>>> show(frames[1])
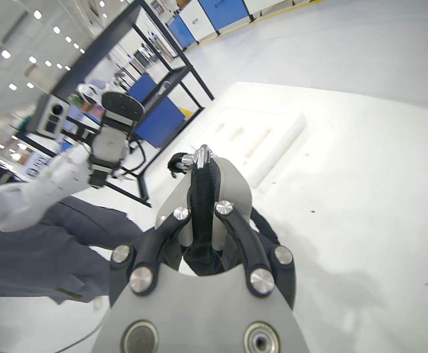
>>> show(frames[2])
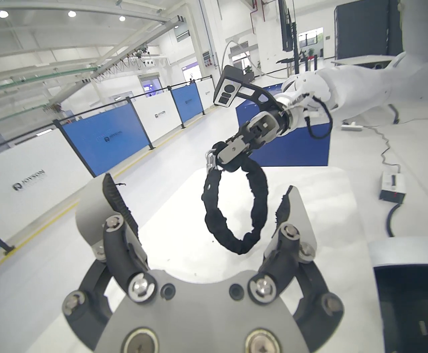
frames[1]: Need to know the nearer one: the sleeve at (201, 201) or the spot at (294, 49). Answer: the sleeve at (201, 201)
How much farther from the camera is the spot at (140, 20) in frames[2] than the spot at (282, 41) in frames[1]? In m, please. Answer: 2.30m
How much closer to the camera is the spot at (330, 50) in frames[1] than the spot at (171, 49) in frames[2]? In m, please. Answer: 4.29m
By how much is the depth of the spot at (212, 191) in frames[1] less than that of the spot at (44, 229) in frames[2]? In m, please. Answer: 1.89m
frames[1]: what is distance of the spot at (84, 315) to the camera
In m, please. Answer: about 1.32m
